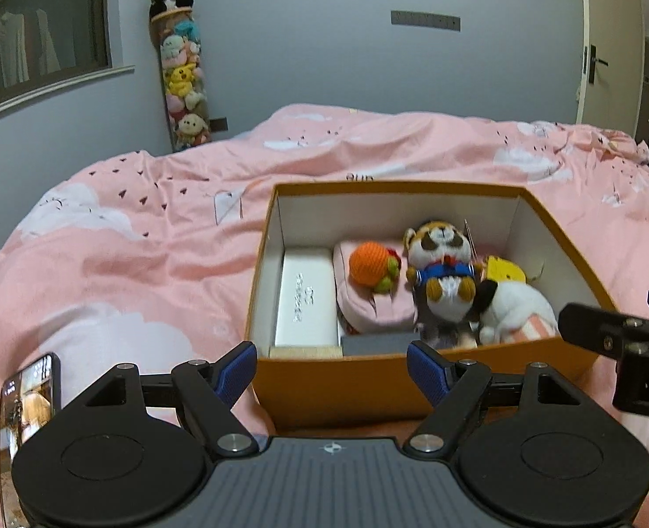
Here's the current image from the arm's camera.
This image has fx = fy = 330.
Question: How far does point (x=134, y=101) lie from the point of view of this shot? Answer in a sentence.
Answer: It's roughly 140 centimetres from the lens.

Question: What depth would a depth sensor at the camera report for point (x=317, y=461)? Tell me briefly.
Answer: 5 centimetres or so.

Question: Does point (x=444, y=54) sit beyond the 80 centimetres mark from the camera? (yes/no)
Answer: Yes.

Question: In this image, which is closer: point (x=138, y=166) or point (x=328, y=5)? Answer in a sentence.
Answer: I'd say point (x=138, y=166).

